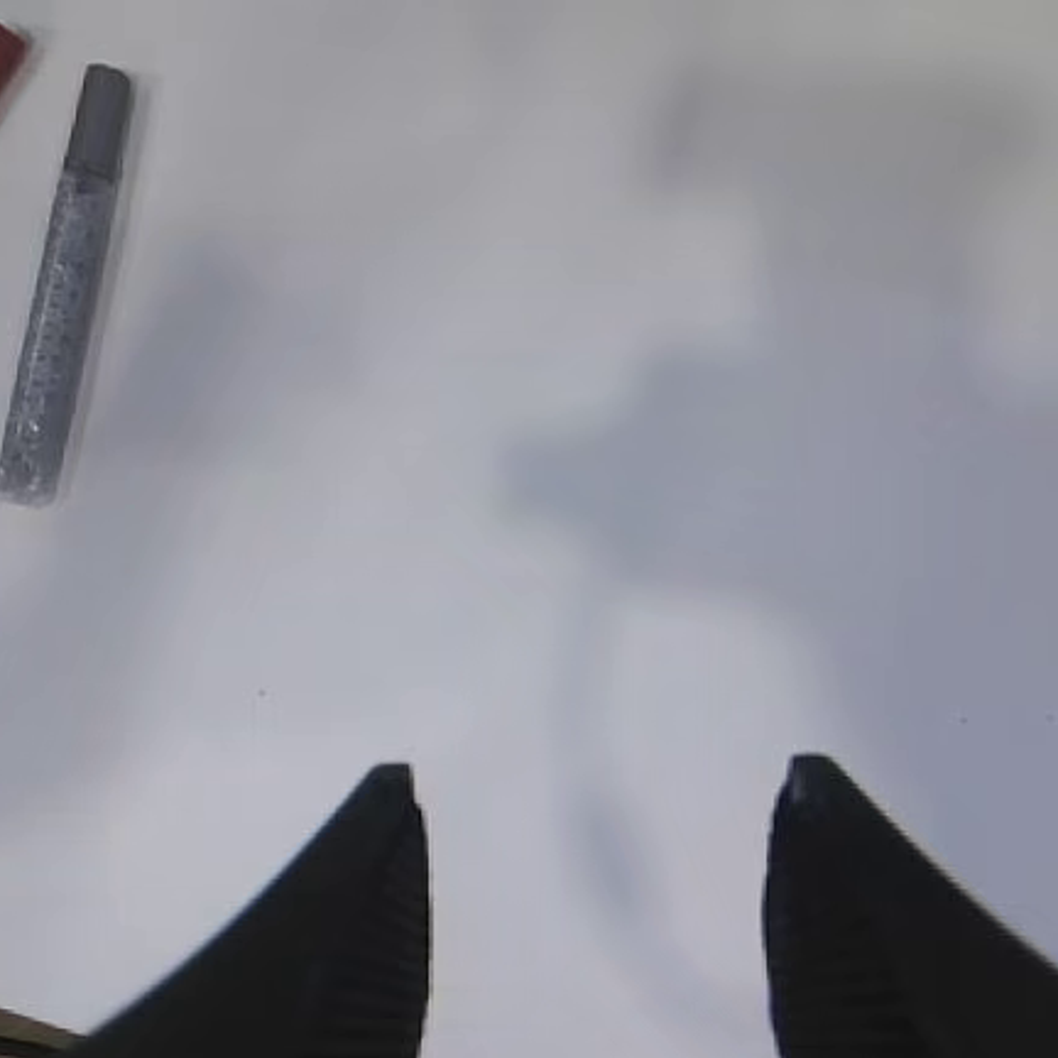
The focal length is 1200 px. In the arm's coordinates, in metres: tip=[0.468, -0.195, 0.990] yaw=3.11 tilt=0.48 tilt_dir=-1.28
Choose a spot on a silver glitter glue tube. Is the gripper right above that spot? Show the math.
Silver glitter glue tube: at (60, 331)
Where the gripper would land: (698, 653)
Error right in the picture ≈ -0.188 m
Error up in the picture ≈ 0.093 m
Picture right, in the arm's axes = (cos(yaw), sin(yaw)) = (cos(3.11), sin(3.11)) = (-1.000, 0.032)
Picture up, in the arm's axes = (-sin(yaw), cos(yaw)) = (-0.032, -1.000)
Move = error right × picture right + error up × picture up = -0.188 × (-1.000, 0.032) + 0.093 × (-0.032, -1.000) = (0.185, -0.099) m
Goal = tip + move = (0.468, -0.195) + (0.185, -0.099) = (0.653, -0.294) m
Distance to move = √(0.185² + (-0.099)²) = 0.210 m
Lined up (within 0.02 m)? 0.210 ≥ 0.02, so no
